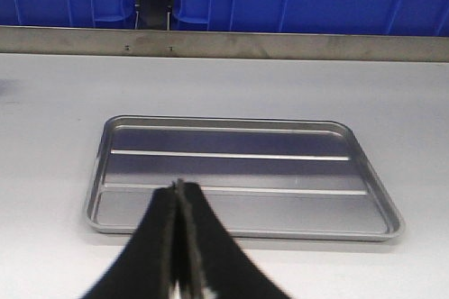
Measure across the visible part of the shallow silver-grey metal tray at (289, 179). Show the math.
Physical span ≈ 23.5 cm
Edges: (95, 173), (380, 182)
Apparent span = √((380 - 95)² + (182 - 173)²) = 285 px
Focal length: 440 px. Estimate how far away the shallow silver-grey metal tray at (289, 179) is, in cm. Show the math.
Distance from the camera = focal length · physical span / apparent span = 440 · 23.5 / 285 = 36.3 cm
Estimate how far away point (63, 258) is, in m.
0.306
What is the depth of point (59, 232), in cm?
32.4
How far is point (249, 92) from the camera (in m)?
0.506
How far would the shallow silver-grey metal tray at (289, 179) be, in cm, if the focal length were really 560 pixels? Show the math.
Distance from the camera = focal length · physical span / apparent span = 560 · 23.5 / 285 = 46.2 cm
